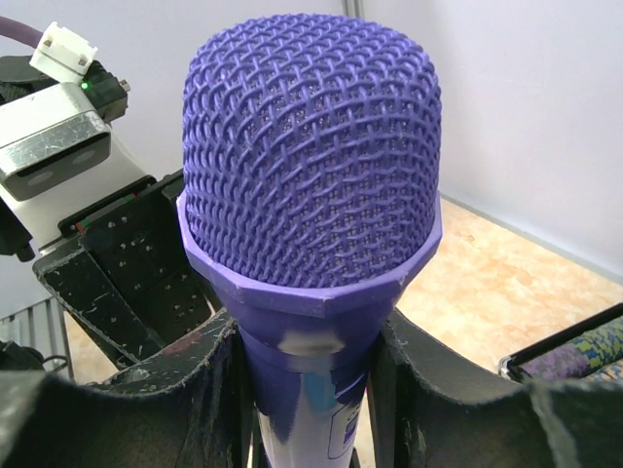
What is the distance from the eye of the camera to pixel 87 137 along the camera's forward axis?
0.163 metres

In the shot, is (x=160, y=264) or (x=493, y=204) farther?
(x=493, y=204)

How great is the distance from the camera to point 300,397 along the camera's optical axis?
0.329ft

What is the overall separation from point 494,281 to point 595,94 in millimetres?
288

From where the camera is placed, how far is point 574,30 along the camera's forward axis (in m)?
0.530

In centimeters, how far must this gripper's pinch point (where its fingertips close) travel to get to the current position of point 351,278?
7.8

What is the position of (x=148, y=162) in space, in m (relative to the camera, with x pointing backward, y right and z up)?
(-0.773, -0.296, 0.130)

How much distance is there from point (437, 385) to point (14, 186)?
167mm

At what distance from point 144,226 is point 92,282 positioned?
0.112 feet

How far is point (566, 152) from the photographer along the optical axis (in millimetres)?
608

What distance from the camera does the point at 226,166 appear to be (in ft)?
0.220

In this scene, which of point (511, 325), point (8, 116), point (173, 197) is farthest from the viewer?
point (511, 325)

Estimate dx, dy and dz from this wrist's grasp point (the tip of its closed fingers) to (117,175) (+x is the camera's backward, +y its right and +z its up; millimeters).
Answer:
(-51, -92, 49)

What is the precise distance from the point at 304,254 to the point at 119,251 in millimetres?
158

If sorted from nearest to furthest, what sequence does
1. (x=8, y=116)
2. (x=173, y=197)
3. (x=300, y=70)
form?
(x=300, y=70), (x=8, y=116), (x=173, y=197)

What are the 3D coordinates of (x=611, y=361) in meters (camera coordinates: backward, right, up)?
(-0.457, 0.338, -0.143)

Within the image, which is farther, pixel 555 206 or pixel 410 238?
pixel 555 206

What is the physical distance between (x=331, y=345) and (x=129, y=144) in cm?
75.6

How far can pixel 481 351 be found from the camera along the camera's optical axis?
0.534 meters

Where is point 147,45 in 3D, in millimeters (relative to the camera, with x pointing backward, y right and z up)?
(-695, -269, 309)

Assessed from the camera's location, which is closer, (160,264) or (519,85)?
(160,264)

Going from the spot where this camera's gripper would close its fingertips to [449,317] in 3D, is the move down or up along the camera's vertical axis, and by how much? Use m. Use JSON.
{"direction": "down", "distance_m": 0.096}

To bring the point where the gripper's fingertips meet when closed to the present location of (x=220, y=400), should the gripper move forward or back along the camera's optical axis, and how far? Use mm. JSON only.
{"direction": "back", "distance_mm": 66}

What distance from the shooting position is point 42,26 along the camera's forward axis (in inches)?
24.29

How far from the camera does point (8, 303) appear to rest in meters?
0.754

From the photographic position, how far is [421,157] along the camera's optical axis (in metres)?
0.070

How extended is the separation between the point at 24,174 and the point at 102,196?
1.69 inches
